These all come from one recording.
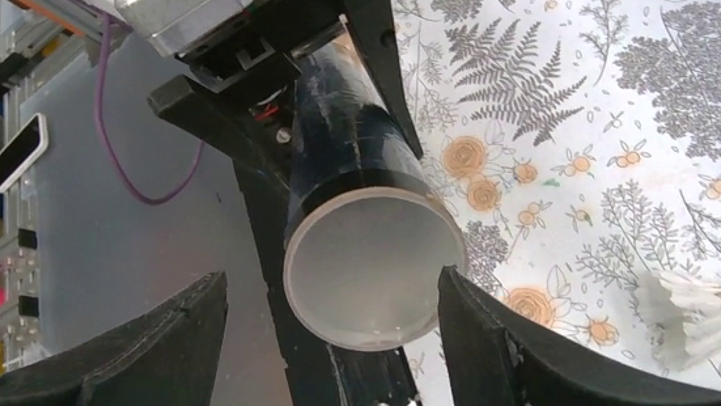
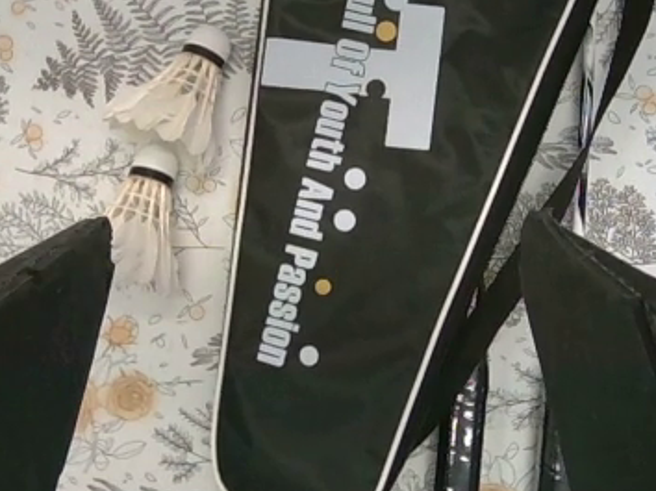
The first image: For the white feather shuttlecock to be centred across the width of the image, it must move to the left.
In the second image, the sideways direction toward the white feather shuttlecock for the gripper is left.
